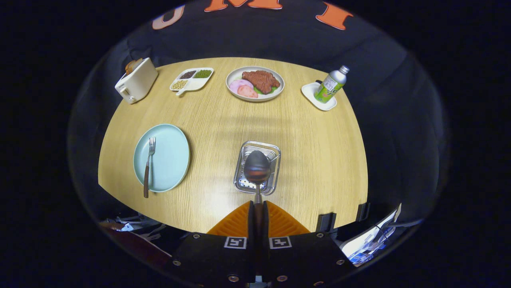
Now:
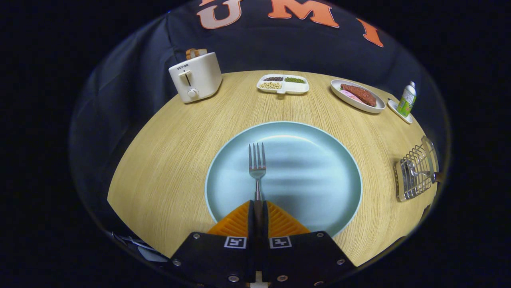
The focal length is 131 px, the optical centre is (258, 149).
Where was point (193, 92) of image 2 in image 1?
[132, 99]
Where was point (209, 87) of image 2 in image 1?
[141, 92]
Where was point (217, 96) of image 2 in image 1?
[148, 96]
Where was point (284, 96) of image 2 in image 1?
[185, 93]
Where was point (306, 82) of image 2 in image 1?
[209, 76]
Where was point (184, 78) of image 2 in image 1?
[124, 91]
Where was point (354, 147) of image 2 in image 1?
[208, 137]
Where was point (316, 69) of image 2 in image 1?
[244, 52]
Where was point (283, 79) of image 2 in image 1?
[193, 74]
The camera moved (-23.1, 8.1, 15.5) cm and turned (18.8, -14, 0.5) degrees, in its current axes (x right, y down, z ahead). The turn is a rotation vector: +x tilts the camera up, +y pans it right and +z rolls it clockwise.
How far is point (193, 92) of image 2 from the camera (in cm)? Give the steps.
Same point in image 1: (132, 99)
Lens distortion: too large to triangulate
Depth by eye ≈ 31.1 cm
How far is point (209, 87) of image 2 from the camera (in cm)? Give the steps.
Same point in image 1: (141, 92)
Lens distortion: too large to triangulate
Depth by eye ≈ 32.8 cm
